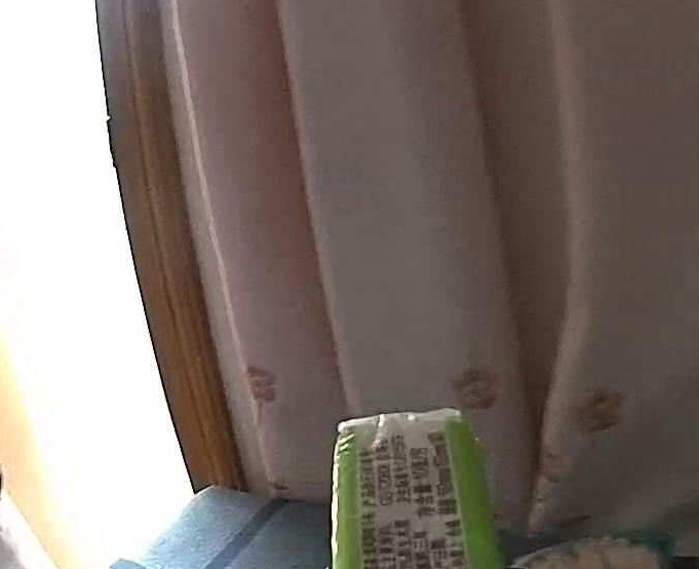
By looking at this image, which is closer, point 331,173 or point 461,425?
point 461,425

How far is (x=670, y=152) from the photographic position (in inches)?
7.21

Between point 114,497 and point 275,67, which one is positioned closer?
point 275,67

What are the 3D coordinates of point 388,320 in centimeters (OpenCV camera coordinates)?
(1.6, 1.5, 26.1)

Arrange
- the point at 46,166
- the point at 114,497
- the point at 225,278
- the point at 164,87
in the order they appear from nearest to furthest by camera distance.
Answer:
the point at 225,278
the point at 164,87
the point at 46,166
the point at 114,497

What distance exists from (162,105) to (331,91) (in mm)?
177

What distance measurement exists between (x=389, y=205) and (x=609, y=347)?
97 mm

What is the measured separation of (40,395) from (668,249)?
1.17 meters

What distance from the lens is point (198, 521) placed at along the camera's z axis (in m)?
0.33

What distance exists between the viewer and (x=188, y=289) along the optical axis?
38.9cm

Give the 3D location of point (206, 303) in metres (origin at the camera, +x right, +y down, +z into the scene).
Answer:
(-0.089, 0.010, 0.389)

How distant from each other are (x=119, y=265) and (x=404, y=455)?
2.739ft

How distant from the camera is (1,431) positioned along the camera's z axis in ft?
3.37

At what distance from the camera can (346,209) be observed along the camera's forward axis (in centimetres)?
24.7

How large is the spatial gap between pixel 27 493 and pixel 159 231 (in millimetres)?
928

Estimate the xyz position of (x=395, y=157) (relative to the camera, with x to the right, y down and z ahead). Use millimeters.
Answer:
(16, -48, 235)

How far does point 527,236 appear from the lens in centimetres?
24.1

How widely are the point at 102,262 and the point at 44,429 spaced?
1.437 feet

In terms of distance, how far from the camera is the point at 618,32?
0.566ft

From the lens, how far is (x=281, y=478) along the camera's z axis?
0.33m

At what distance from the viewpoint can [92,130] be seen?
2.660 feet

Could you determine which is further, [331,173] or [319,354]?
[319,354]

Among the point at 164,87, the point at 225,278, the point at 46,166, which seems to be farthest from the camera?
the point at 46,166
